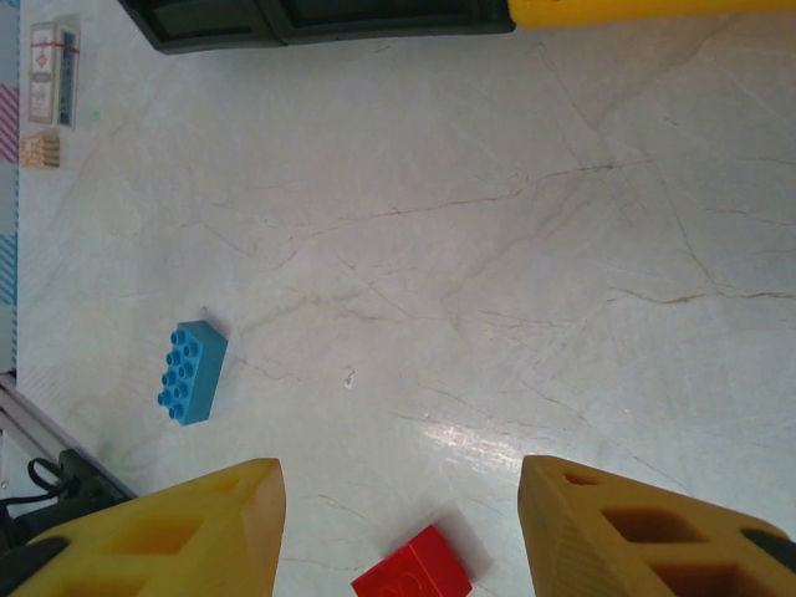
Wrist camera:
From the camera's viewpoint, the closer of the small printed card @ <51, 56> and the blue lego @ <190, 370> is the blue lego.
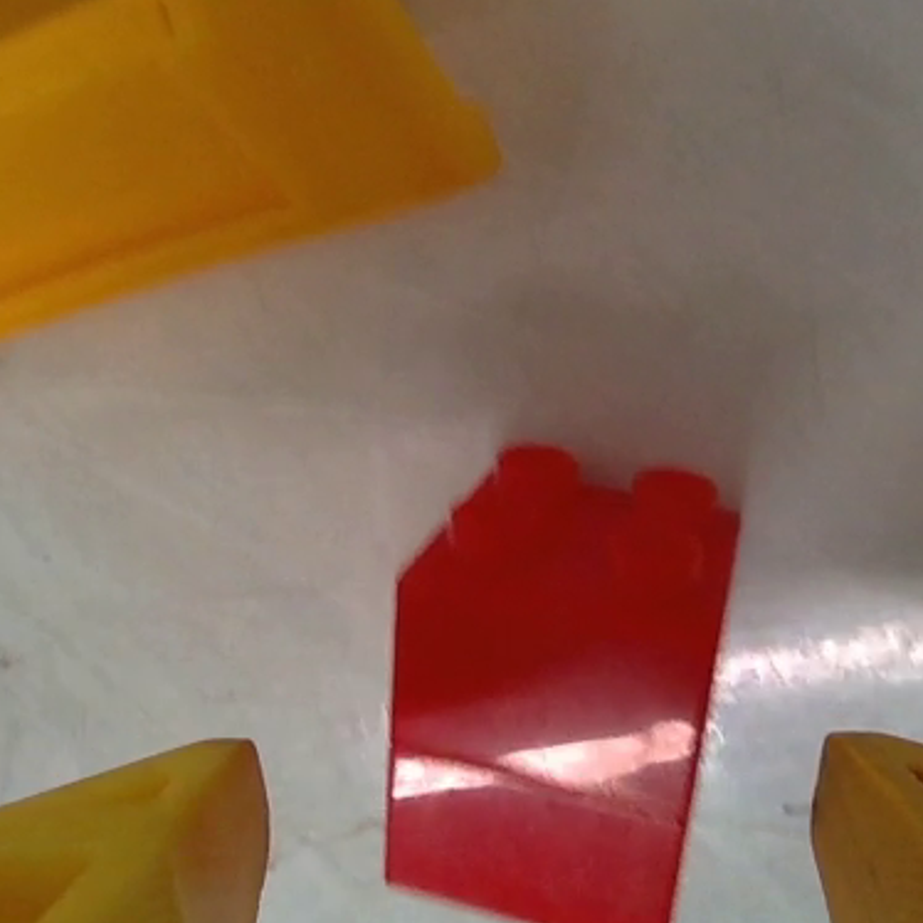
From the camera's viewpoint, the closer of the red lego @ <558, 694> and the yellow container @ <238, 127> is the yellow container.
